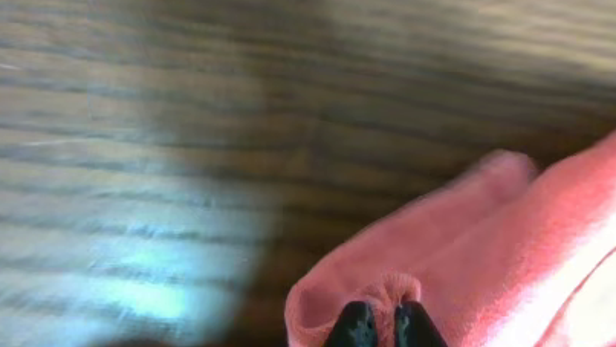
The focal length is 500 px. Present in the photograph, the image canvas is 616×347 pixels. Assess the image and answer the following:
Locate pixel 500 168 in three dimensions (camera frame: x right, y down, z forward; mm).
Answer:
(71, -2, 175)

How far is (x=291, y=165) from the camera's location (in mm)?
169

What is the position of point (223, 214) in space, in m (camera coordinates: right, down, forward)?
(-0.026, 0.013, 0.168)

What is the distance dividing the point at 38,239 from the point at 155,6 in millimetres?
77

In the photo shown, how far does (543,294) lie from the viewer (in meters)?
0.16

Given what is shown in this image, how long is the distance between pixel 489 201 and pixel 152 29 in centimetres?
12.6

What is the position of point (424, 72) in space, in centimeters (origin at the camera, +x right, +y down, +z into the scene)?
(4.1, -3.5, 16.9)

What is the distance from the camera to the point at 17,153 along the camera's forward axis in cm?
15.6

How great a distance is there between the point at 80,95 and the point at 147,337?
7.9 cm

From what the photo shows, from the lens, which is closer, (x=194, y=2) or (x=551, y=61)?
(x=194, y=2)

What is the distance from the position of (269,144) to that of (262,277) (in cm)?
4.5

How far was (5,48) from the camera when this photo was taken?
5.95 inches

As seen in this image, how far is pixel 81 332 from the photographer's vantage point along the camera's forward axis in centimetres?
16.8

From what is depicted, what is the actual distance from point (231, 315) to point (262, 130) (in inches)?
2.50

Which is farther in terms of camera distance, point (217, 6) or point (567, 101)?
point (567, 101)

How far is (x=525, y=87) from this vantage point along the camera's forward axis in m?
0.18

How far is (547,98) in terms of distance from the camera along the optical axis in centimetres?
17.8

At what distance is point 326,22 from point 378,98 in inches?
1.21

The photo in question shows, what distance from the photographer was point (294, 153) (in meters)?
0.17

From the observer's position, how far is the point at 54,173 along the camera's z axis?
0.16m
